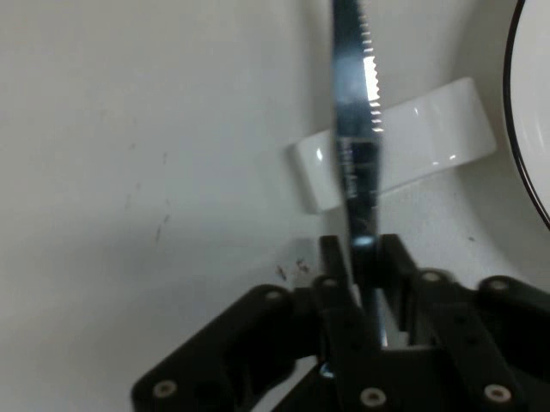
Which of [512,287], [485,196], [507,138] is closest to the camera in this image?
[512,287]

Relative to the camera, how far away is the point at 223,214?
222mm

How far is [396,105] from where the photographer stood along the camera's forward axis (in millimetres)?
204

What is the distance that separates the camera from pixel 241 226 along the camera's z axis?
22.1cm

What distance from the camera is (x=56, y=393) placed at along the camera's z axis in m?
0.228

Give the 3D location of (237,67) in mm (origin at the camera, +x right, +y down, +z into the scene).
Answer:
(-16, -59, 221)

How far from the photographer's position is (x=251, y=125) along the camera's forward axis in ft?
0.724

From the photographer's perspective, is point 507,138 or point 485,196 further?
point 485,196

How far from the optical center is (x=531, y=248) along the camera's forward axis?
8.33 inches

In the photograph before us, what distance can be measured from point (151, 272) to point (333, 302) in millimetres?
111

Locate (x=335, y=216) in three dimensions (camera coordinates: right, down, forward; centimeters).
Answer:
(2.5, 0.5, 21.8)

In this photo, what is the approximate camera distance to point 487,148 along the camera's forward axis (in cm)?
20.1

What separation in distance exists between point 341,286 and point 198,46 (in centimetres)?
12.8

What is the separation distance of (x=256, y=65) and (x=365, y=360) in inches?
5.89

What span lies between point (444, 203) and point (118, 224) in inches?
5.44

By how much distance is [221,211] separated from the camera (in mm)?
222

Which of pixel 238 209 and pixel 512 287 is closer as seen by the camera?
pixel 512 287

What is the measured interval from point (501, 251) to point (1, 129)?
218 millimetres

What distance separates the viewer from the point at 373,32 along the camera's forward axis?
0.216 meters

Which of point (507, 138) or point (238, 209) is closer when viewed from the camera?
point (507, 138)

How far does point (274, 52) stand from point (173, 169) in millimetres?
66

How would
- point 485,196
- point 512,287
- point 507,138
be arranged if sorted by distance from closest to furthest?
point 512,287 → point 507,138 → point 485,196

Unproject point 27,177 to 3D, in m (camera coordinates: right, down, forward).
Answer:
(-0.108, -0.012, 0.229)
